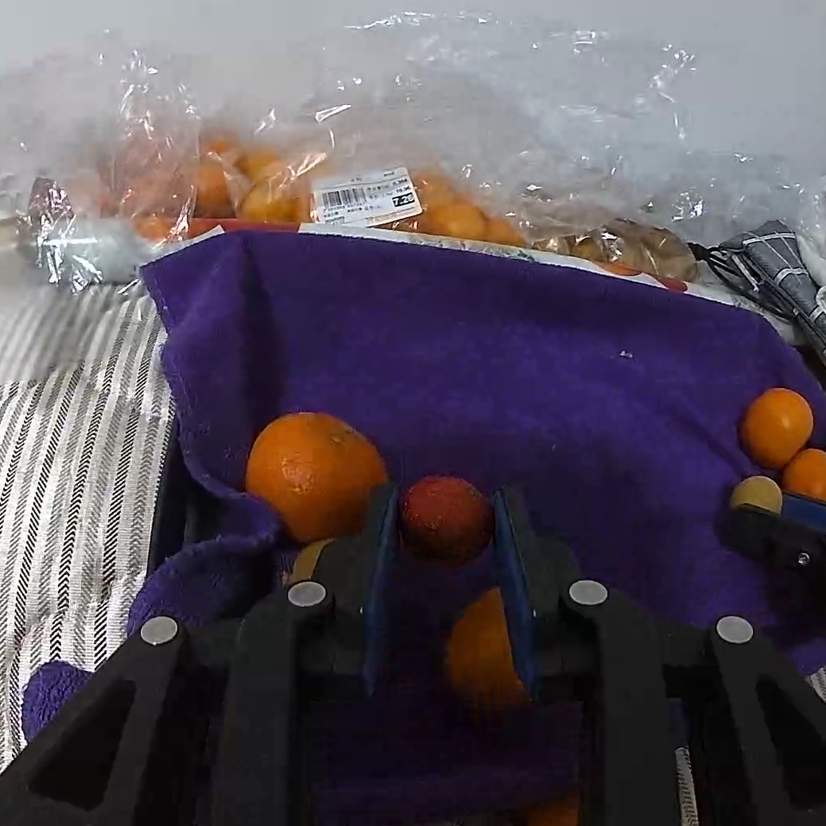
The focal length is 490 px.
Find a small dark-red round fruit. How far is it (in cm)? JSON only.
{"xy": [445, 521], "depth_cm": 10.9}
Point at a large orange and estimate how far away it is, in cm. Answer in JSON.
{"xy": [316, 475], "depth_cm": 12.2}
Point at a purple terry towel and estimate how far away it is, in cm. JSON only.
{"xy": [493, 350], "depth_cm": 22.4}
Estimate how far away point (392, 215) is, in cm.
25.8
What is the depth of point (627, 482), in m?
0.188
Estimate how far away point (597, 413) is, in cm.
21.4
